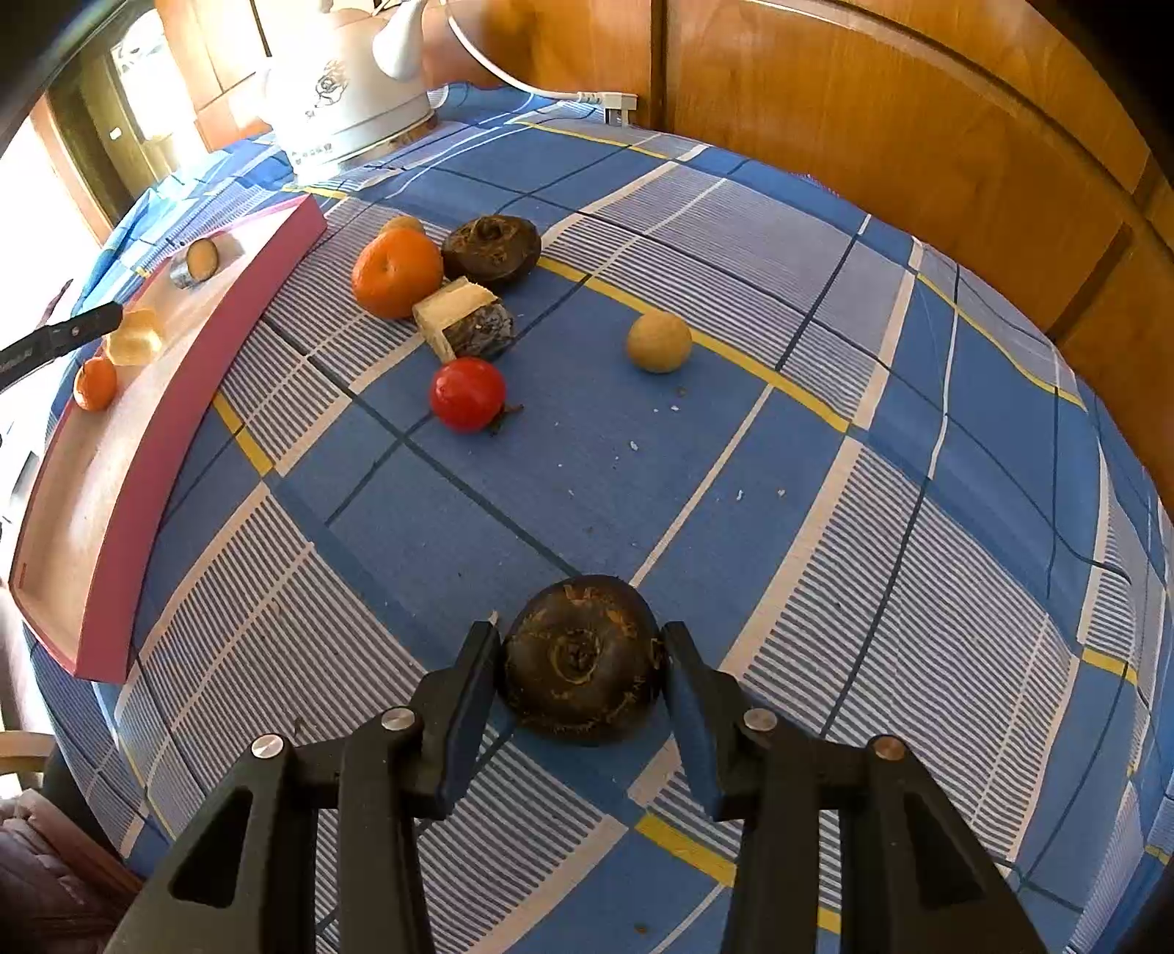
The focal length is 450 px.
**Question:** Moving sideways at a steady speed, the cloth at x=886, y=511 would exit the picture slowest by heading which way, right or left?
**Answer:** left

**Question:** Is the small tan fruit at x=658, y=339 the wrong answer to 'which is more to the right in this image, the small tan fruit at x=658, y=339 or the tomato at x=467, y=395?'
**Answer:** no

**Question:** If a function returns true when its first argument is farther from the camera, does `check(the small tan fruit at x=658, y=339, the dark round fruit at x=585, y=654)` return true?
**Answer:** yes

